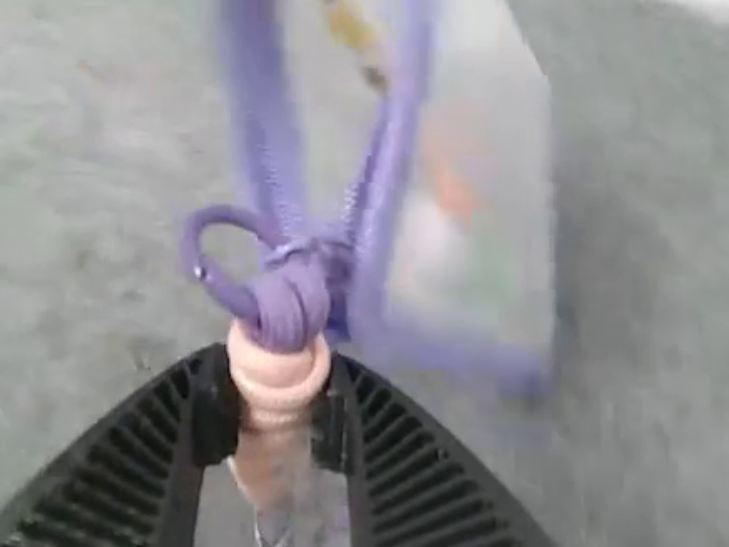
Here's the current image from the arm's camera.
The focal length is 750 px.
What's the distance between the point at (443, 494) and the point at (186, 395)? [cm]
4.5 cm
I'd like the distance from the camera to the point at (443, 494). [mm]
96 mm
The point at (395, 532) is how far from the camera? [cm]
9.1 cm
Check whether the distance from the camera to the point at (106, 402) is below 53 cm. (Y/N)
Y
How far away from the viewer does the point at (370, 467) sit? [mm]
103 mm
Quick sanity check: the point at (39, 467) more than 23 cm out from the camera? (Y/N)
Y
